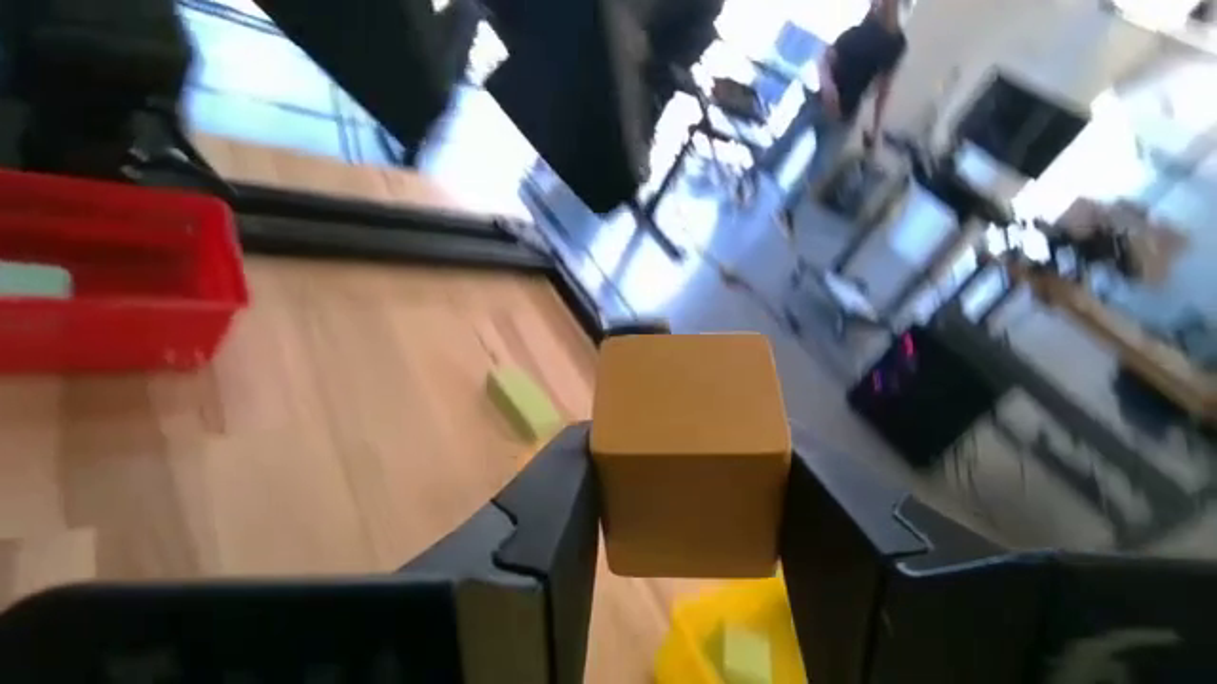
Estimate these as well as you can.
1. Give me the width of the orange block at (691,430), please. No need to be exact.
3 centimeters.
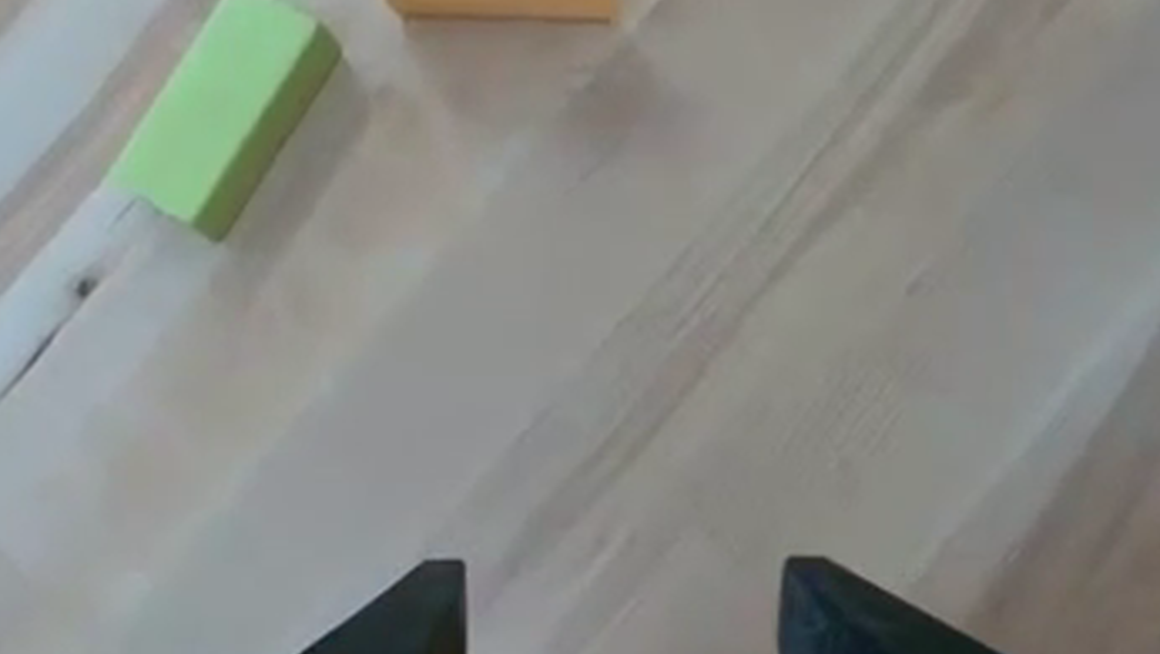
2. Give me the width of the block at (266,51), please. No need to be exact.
3 centimeters.
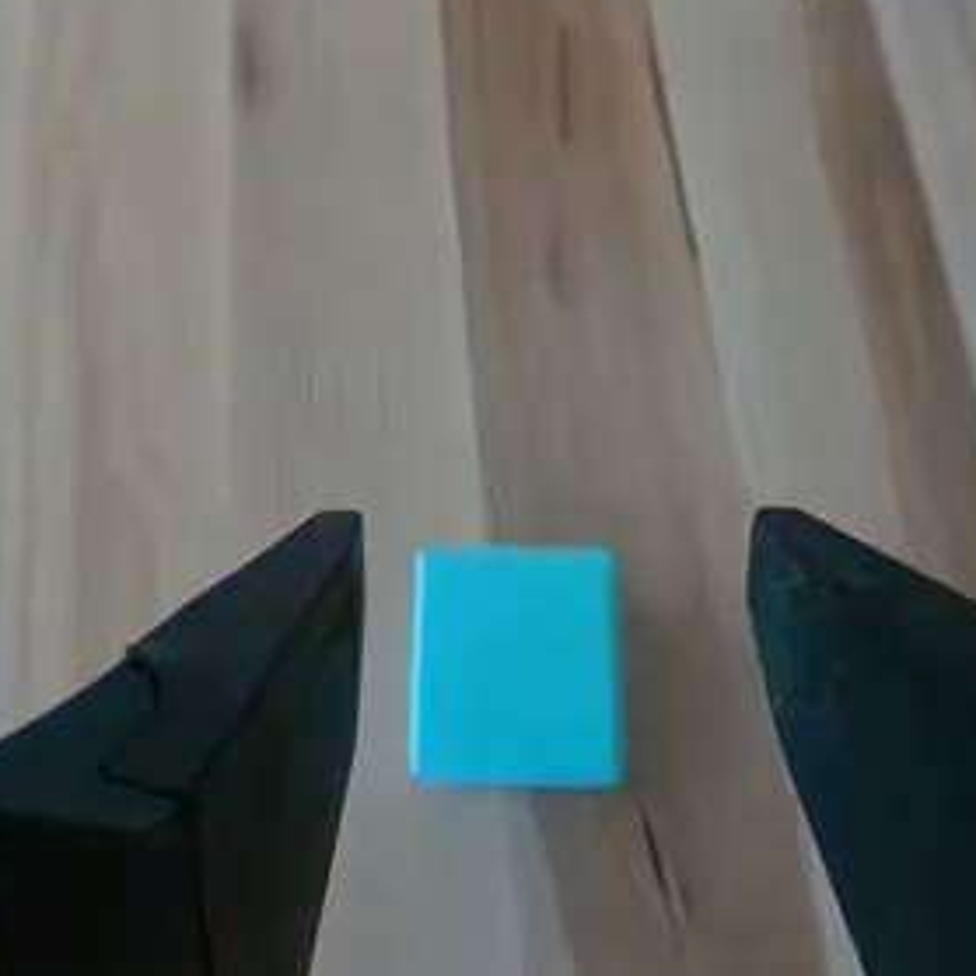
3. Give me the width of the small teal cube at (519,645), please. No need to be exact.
3 centimeters.
